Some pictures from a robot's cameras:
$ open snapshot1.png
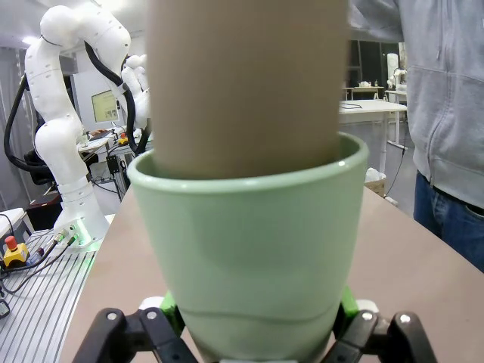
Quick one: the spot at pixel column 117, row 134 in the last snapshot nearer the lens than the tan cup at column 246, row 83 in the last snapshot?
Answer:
nope
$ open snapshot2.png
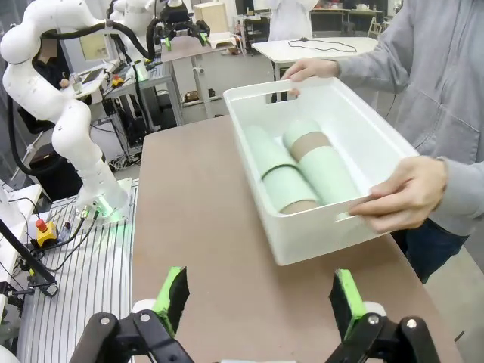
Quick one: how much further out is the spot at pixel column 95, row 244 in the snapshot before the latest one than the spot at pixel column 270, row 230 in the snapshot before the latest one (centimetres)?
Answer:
68.4
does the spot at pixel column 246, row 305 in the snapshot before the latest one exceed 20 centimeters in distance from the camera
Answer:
nope
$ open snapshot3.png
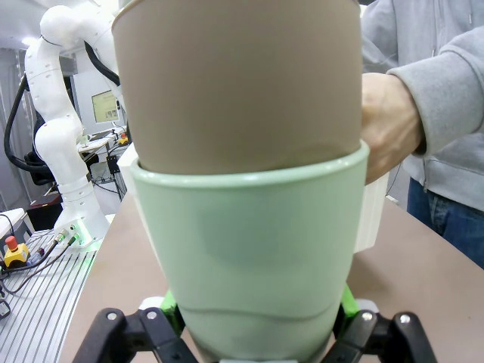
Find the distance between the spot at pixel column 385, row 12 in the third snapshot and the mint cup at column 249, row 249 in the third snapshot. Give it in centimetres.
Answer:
58.6
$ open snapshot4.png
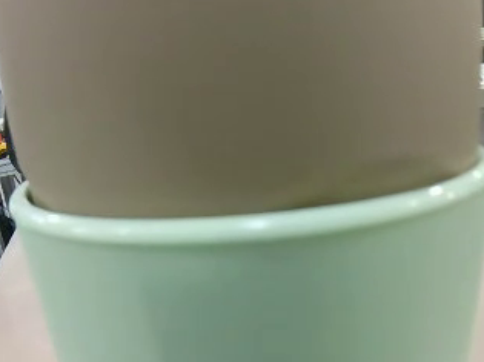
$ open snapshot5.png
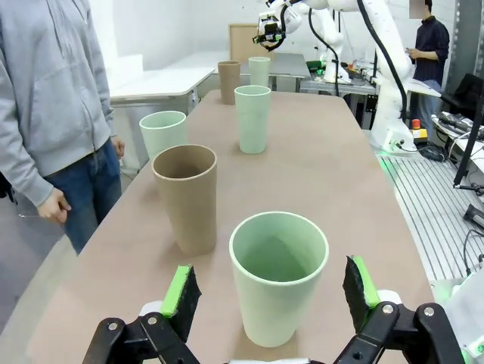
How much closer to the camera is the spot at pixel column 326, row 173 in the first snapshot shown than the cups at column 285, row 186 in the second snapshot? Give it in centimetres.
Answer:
43.5
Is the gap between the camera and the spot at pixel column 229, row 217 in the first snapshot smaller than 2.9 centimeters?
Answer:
nope
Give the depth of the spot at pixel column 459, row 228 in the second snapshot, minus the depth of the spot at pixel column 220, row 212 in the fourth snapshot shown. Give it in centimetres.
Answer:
42.5
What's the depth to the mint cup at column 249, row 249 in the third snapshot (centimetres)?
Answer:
6.5
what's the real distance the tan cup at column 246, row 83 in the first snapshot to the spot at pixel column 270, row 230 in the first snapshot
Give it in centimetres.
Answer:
3.5
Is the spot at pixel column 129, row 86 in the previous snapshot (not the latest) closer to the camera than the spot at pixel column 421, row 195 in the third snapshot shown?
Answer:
yep
